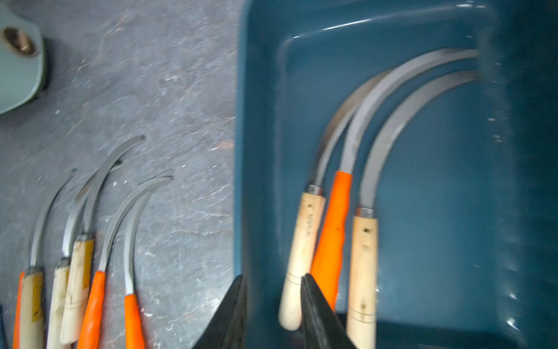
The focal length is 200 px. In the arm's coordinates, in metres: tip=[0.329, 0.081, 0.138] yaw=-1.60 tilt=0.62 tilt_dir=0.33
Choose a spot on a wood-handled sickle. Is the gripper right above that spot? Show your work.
Wood-handled sickle: pixel (361, 310)
Going straight down, the gripper lands at: (300, 241)
Error right in the picture ≈ 0.053 m
Error up in the picture ≈ -0.050 m
Picture right, in the arm's axes = (cos(yaw), sin(yaw)) = (cos(-1.60), sin(-1.60)) = (-0.029, -1.000)
Picture up, in the arm's axes = (-sin(yaw), cos(yaw)) = (1.000, -0.029)
Move = error right * picture right + error up * picture up = 0.053 * (-0.029, -1.000) + (-0.050) * (1.000, -0.029) = (-0.052, -0.052) m
Target = tip + move = (0.329, 0.081) + (-0.052, -0.052) = (0.277, 0.029) m
Length of the move = sqrt((-0.052)^2 + (-0.052)^2) = 0.074 m
Lined up (within 0.02 m)? 0.074 >= 0.02, so no
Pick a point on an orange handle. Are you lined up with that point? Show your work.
Orange handle: pixel (328, 258)
Going straight down, the gripper lands at: (300, 241)
Error right in the picture ≈ 0.026 m
Error up in the picture ≈ -0.013 m
Picture right, in the arm's axes = (cos(yaw), sin(yaw)) = (cos(-1.60), sin(-1.60)) = (-0.029, -1.000)
Picture up, in the arm's axes = (-sin(yaw), cos(yaw)) = (1.000, -0.029)
Move = error right * picture right + error up * picture up = 0.026 * (-0.029, -1.000) + (-0.013) * (1.000, -0.029) = (-0.014, -0.026) m
Target = tip + move = (0.329, 0.081) + (-0.014, -0.026) = (0.315, 0.055) m
Length of the move = sqrt((-0.014)^2 + (-0.026)^2) = 0.030 m
Lined up (within 0.02 m)? 0.030 >= 0.02, so no
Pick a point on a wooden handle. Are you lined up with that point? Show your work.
Wooden handle: pixel (311, 208)
Going straight down, the gripper lands at: (300, 241)
Error right in the picture ≈ 0.010 m
Error up in the picture ≈ 0.030 m
Picture right, in the arm's axes = (cos(yaw), sin(yaw)) = (cos(-1.60), sin(-1.60)) = (-0.029, -1.000)
Picture up, in the arm's axes = (-sin(yaw), cos(yaw)) = (1.000, -0.029)
Move = error right * picture right + error up * picture up = 0.010 * (-0.029, -1.000) + 0.030 * (1.000, -0.029) = (0.030, -0.011) m
Target = tip + move = (0.329, 0.081) + (0.030, -0.011) = (0.359, 0.070) m
Length of the move = sqrt(0.030^2 + (-0.011)^2) = 0.032 m
Lined up (within 0.02 m)? 0.032 >= 0.02, so no
